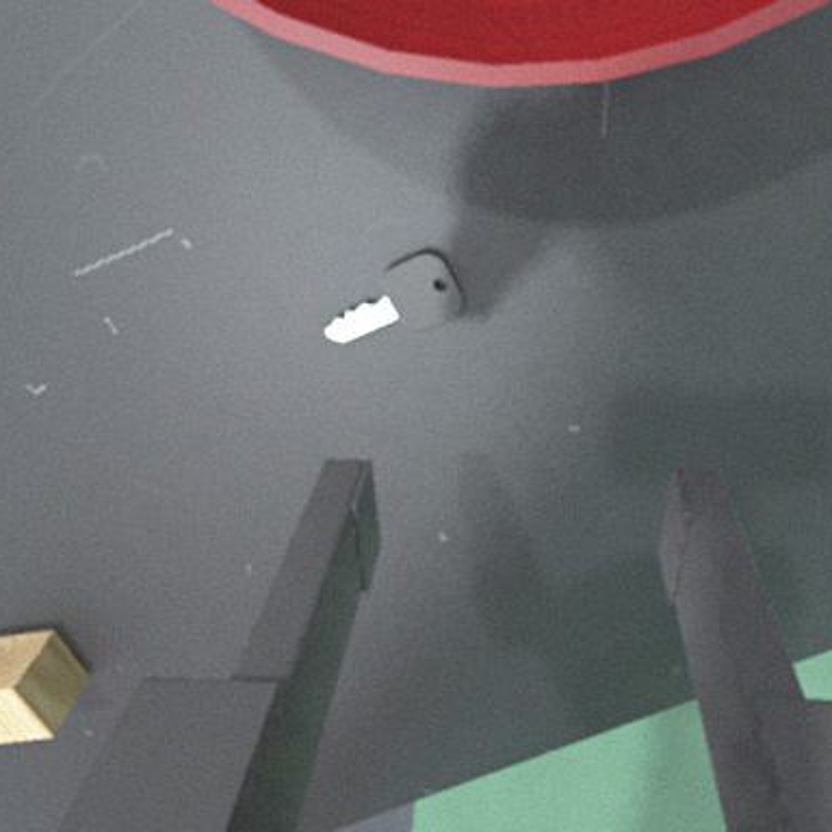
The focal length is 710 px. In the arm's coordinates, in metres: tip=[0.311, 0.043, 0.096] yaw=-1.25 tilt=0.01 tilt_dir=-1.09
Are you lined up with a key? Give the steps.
Key: pixel (406, 297)
Going straight down, the gripper lands at: (521, 350)
Gap right in the picture ≈ -0.033 m
Gap up in the picture ≈ 0.018 m
Picture right, in the arm's axes = (cos(yaw), sin(yaw)) = (cos(-1.25), sin(-1.25)) = (0.315, -0.949)
Picture up, in the arm's axes = (-sin(yaw), cos(yaw)) = (0.949, 0.315)
Move = gap right · picture right + gap up · picture up = -0.033 · (0.315, -0.949) + 0.018 · (0.949, 0.315) = (0.007, 0.037) m
Target = tip + move = (0.311, 0.043) + (0.007, 0.037) = (0.318, 0.080) m
Length of the move = √(0.007² + 0.037²) = 0.038 m
Lined up (within 0.02 m)? 0.038 ≥ 0.02, so no
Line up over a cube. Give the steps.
Cube: pixel (18, 687)
Going straight down, the gripper lands at: (521, 350)
Gap right in the picture ≈ -0.183 m
Gap up in the picture ≈ -0.129 m
Picture right, in the arm's axes = (cos(yaw), sin(yaw)) = (cos(-1.25), sin(-1.25)) = (0.315, -0.949)
Picture up, in the arm's axes = (-sin(yaw), cos(yaw)) = (0.949, 0.315)
Move = gap right · picture right + gap up · picture up = -0.183 · (0.315, -0.949) + (-0.129) · (0.949, 0.315) = (-0.180, 0.133) m
Target = tip + move = (0.311, 0.043) + (-0.180, 0.133) = (0.131, 0.176) m
Length of the move = √((-0.180)² + 0.133²) = 0.224 m
Lined up to begin with (within 0.02 m)? 0.224 ≥ 0.02, so no
